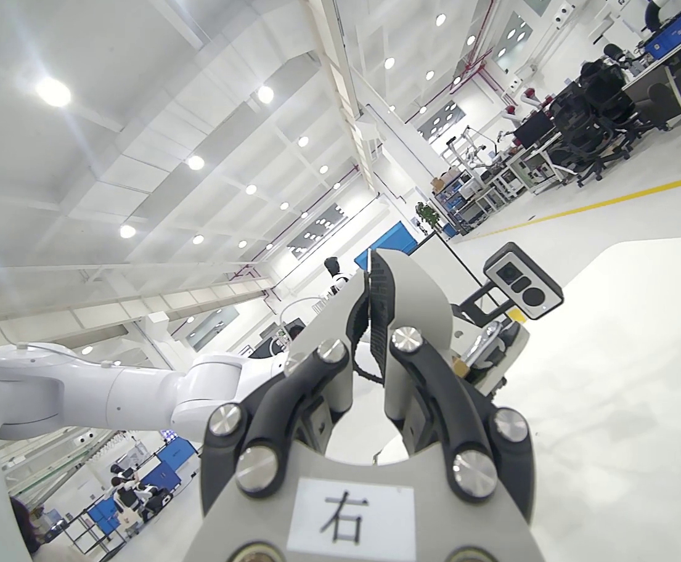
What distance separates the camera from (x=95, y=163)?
303.6 cm

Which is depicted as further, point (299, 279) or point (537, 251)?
point (299, 279)

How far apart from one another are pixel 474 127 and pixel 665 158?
4.354 m

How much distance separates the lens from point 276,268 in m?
6.715

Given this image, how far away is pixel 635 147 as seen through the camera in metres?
2.975

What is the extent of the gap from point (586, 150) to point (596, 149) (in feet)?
0.354

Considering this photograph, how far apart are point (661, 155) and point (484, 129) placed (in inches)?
157.09

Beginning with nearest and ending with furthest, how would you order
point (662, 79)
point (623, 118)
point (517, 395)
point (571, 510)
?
point (571, 510) < point (517, 395) < point (662, 79) < point (623, 118)

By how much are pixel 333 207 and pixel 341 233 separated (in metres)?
0.664

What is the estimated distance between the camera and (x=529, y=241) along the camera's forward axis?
10.833 ft

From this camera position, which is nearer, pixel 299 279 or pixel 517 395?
pixel 517 395

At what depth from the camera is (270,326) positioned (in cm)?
636.3

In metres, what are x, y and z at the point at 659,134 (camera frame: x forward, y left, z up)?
(2.702, -3.424, 1.569)

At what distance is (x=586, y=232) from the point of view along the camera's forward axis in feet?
7.641

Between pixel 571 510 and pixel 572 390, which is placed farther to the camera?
pixel 572 390

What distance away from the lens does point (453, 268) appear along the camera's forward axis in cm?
220.2

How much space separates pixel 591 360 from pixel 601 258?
252mm

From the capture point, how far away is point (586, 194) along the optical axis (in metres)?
3.051

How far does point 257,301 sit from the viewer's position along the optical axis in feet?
21.089

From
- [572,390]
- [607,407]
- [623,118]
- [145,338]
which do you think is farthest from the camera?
[145,338]

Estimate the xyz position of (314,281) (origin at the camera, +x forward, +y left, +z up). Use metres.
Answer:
(6.334, 0.521, 0.001)

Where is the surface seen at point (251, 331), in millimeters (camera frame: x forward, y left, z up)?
(6344, 1861, -1063)

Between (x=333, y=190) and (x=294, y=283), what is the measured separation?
2260mm
